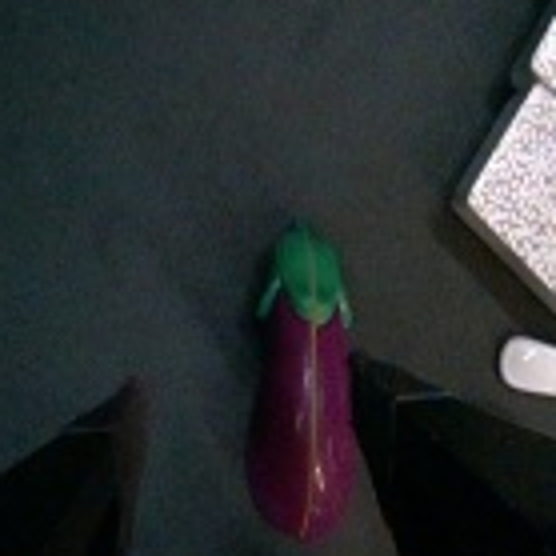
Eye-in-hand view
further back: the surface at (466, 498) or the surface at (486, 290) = surface at (486, 290)
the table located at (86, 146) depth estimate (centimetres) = 22.2
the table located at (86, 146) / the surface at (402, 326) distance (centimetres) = 12.3
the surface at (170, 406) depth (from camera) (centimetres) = 22.5
